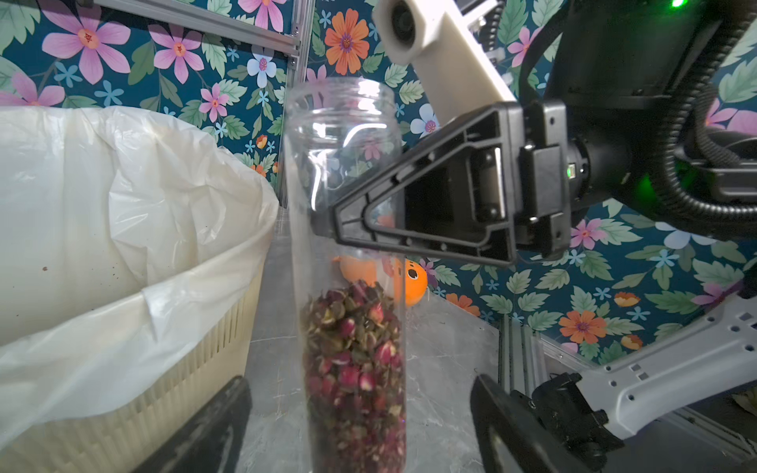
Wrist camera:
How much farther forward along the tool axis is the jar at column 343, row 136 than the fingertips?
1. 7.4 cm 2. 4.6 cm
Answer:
2
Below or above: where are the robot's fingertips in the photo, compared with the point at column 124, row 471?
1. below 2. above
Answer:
2
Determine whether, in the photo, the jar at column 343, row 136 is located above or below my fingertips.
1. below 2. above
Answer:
2
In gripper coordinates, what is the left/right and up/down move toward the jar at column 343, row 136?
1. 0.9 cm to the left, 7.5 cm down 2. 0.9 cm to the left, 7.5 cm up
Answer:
2
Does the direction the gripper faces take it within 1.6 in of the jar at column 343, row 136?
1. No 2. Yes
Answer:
1
